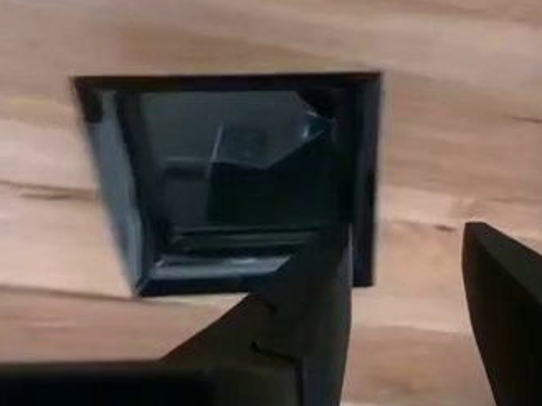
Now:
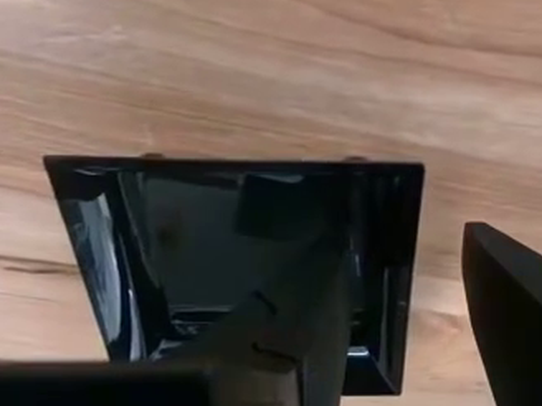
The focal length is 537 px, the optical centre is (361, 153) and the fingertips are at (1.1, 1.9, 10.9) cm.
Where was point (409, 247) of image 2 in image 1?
[372, 160]
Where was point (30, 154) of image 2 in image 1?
[45, 87]
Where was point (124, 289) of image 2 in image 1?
[131, 209]
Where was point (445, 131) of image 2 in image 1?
[396, 52]
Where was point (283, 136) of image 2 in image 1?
[260, 60]
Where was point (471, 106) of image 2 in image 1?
[417, 30]
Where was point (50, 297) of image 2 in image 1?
[64, 223]
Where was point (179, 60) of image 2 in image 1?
out of view
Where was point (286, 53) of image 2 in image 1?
out of view
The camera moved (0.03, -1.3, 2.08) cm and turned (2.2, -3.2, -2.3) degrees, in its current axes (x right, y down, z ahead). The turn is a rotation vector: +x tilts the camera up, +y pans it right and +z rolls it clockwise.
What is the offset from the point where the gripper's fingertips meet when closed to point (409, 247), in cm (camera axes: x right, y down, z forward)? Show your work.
Same point in image 1: (372, 160)
Lens distortion: small
Corrected for the turn = (372, 160) rotated by (-2.2, 3.2, 2.3) degrees = (401, 182)
Disparity in y = 182 - 247 = -65 px
Pixels from centre = 182 - 153 = 29 px
Depth = (focal length * move down - pixels from centre * move ahead) / disparity = (537 * (-1.3) - 29 * 2.08) / (-65) = (-698.1 - 60.32) / (-65) = -758.42 / (-65) = 11.7 cm
Right of the camera = (x - centre x) * depth / focal length = (409 - 361) * 11.7 / 537 = 1.0 cm
Down from the camera = (y - centre y) * depth / focal length = (247 - 153) * 11.7 / 537 = 2.0 cm
Offset = (right, down, depth) - fingertips = (1.0, 2.0, 11.7) - (1.1, 1.9, 10.9) = (-0.1, 0.1, 0.8) cm
Between the fingers? maybe
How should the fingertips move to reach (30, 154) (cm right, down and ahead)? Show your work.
Same point in image 1: (45, 87)
Lens distortion: small
Corrected for the turn = (45, 87) rotated by (-2.2, 3.2, 2.3) degrees = (88, 98)
Disparity in x = 88 - 30 = 58 px
Pixels from centre = 88 - 361 = -273 px
Depth = (focal length * move right - pixels from centre * move ahead) / disparity = (537 * 0.03 - (-273) * 2.08) / 58 = (16.11 - (-567.84)) / 58 = 583.95 / 58 = 10.1 cm
Right of the camera = (x - centre x) * depth / focal length = (30 - 361) * 10.1 / 537 = -6.2 cm
Down from the camera = (y - centre y) * depth / focal length = (154 - 153) * 10.1 / 537 = 0.0 cm
Offset = (right, down, depth) - fingertips = (-6.2, 0.0, 10.1) - (1.1, 1.9, 10.9) = (-7.3, -1.9, -0.8) cm
Between the fingers? no
